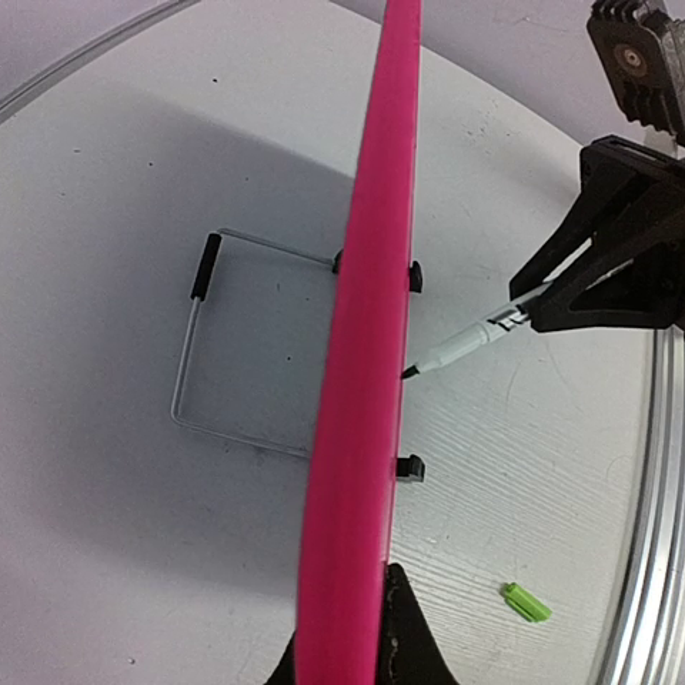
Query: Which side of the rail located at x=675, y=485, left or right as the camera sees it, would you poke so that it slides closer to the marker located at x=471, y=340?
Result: Right.
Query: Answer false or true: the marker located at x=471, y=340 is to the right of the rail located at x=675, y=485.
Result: False.
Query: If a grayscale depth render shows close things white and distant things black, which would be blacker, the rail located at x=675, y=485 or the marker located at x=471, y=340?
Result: The rail.
